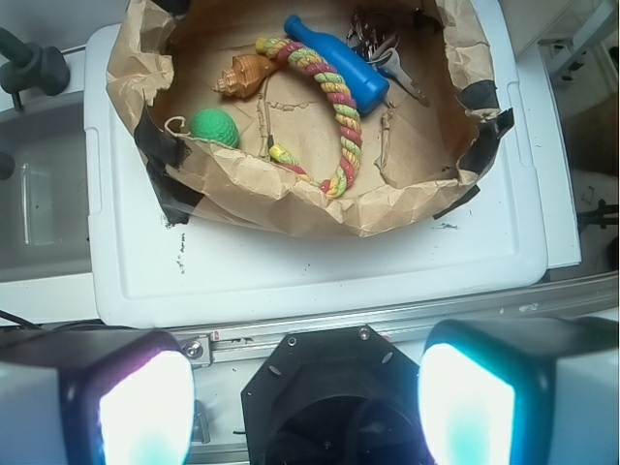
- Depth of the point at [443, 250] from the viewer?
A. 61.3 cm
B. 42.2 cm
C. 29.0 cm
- C. 29.0 cm
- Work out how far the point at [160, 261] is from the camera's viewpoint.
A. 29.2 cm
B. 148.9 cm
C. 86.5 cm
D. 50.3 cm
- A. 29.2 cm
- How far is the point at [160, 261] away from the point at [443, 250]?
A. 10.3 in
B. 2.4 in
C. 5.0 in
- A. 10.3 in
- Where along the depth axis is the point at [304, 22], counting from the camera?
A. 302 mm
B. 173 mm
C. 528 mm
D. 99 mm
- A. 302 mm
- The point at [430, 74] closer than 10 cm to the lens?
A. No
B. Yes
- A. No
